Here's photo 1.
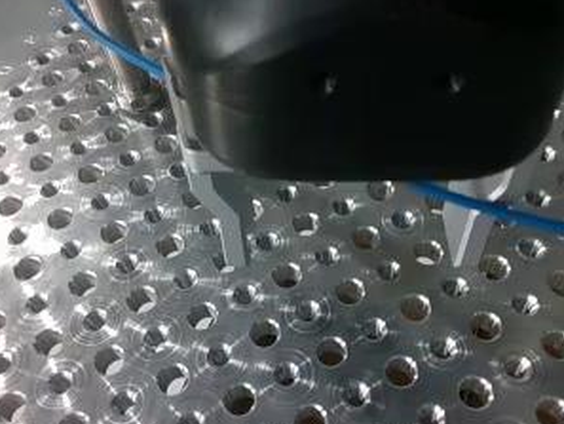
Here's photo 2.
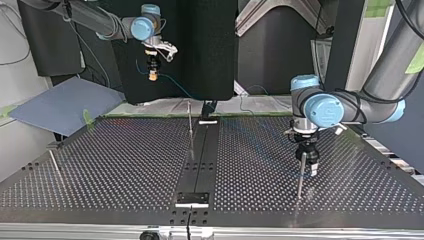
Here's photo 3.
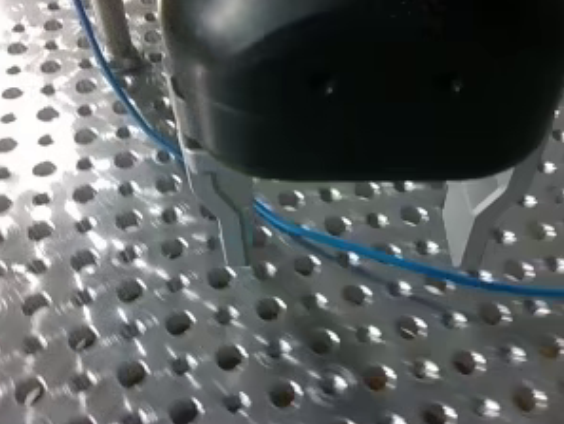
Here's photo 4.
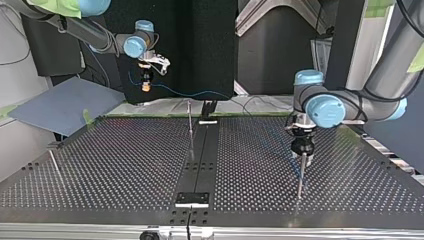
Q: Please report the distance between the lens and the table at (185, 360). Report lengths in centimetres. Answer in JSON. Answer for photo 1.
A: {"estimate_cm": 16.6}
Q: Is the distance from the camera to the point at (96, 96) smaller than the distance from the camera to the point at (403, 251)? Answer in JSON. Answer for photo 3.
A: {"estimate": false}
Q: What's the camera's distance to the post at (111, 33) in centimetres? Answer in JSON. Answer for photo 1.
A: {"estimate_cm": 19.9}
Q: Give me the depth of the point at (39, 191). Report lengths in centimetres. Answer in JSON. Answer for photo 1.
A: {"estimate_cm": 20.8}
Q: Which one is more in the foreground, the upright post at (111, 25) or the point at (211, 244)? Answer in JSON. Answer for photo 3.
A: {"estimate": "point at (211, 244)"}
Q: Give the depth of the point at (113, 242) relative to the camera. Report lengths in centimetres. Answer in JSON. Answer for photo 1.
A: {"estimate_cm": 19.9}
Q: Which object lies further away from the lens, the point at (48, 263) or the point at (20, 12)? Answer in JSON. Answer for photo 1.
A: {"estimate": "point at (20, 12)"}
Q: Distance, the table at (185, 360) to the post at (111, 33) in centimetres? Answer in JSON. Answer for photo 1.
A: {"estimate_cm": 11.2}
